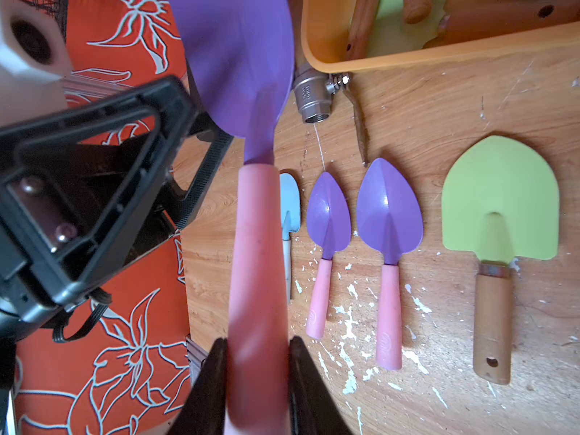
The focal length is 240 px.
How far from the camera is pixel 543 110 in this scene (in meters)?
0.214

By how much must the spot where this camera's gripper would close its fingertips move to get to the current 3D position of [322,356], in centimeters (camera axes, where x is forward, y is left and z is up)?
(29.3, -5.9, -15.1)

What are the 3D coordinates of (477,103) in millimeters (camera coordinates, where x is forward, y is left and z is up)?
(238, -165, 95)

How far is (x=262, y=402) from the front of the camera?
65 mm

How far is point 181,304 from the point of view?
770 millimetres

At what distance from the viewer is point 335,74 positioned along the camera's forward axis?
0.308 m

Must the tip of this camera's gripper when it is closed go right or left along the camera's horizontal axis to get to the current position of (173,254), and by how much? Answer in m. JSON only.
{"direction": "left", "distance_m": 0.373}

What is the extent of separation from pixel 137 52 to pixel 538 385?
81.4cm

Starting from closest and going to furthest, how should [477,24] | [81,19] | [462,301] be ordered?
[477,24] → [462,301] → [81,19]

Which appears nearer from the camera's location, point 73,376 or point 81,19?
point 81,19

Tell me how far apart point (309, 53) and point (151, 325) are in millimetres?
781

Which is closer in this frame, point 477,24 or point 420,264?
point 477,24

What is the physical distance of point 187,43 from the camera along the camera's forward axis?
0.114 metres

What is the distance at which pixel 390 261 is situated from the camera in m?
0.294

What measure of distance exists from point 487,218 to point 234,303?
0.252m

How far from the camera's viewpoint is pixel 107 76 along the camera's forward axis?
1.953ft

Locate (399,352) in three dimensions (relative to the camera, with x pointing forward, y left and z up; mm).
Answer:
(280, -114, -134)

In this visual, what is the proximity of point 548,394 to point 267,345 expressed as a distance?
28.4cm

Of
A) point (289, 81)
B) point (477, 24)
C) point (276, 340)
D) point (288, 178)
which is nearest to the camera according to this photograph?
point (276, 340)

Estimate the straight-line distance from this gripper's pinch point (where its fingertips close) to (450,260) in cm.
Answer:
23.9

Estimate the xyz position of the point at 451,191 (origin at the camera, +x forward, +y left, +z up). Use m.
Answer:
(0.254, -0.152, 0.023)

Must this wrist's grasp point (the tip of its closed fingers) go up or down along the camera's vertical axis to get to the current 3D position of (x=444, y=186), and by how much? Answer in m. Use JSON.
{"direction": "up", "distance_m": 0.077}

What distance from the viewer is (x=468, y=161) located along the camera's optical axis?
0.243m

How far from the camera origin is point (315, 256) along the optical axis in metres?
0.379

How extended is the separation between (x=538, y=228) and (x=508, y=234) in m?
0.018

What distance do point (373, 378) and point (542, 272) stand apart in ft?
0.689

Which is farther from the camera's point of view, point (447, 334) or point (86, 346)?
point (86, 346)
